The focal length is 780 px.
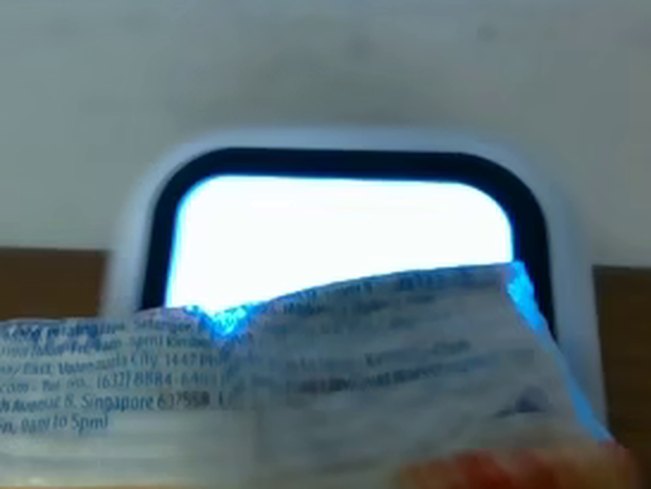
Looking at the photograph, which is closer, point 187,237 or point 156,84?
point 187,237

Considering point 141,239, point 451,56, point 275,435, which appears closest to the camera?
point 275,435

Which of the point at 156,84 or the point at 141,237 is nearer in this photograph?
the point at 141,237

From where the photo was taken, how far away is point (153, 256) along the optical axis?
148 mm

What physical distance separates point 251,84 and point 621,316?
12.8 centimetres

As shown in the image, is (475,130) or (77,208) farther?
(77,208)

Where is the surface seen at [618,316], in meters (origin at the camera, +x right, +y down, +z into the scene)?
(0.082, 0.020, 0.246)

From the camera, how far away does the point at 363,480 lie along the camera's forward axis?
0.06 m

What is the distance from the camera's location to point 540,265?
150mm

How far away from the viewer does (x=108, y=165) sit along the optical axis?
22.2cm

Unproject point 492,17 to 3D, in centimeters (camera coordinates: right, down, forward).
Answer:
(3.7, -5.2, 18.6)

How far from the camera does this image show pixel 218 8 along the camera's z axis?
0.18 meters

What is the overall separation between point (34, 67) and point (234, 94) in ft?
0.18

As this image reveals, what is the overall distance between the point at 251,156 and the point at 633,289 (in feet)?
0.46

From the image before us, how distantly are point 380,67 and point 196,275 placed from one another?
0.08 meters

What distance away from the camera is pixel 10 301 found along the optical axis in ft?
0.78

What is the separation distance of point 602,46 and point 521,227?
0.06 m

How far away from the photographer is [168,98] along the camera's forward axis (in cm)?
20.2

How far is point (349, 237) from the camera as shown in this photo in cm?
15.7

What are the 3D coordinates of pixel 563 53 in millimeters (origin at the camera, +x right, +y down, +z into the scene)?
(55, -45, 194)

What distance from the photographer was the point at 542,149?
21.8 centimetres

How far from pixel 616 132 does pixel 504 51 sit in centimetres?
4.1

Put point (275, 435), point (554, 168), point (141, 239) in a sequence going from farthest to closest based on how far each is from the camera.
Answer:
point (554, 168) → point (141, 239) → point (275, 435)
